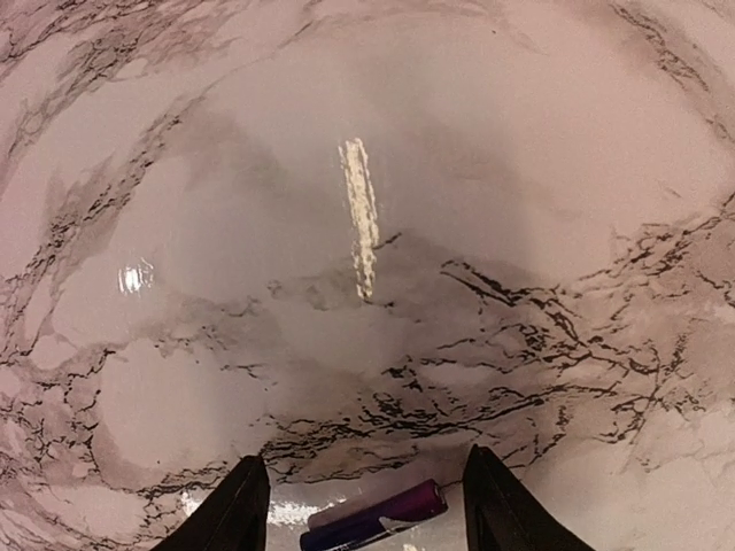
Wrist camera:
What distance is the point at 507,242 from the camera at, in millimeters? Roughly 95 millimeters.
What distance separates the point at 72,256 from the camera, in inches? Roughly 4.4 inches.
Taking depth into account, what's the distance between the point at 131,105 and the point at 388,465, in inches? Roughly 5.4 inches.
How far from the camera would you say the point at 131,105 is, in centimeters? Roughly 10.8 centimeters.
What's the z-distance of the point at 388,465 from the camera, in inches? Roughly 3.9 inches.
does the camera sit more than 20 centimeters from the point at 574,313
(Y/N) N.
